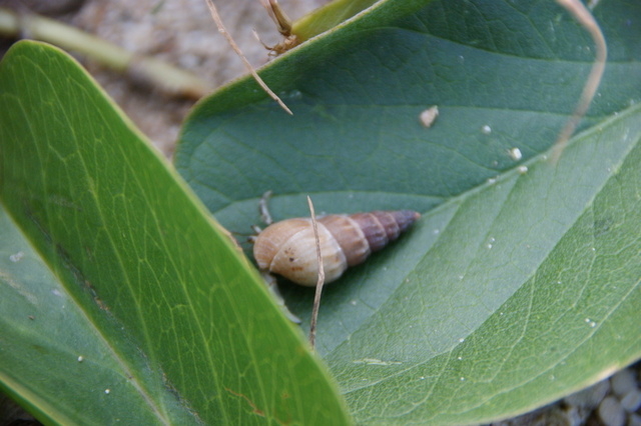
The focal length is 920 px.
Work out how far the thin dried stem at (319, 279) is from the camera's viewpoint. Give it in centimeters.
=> Approx. 10.8 cm
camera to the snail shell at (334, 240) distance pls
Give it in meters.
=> Approx. 0.121 m
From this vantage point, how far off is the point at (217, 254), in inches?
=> Approx. 3.4 in
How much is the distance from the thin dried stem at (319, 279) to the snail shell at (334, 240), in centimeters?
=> Approx. 1.4 cm
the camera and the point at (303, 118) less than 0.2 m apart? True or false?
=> True
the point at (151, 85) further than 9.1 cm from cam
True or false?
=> True
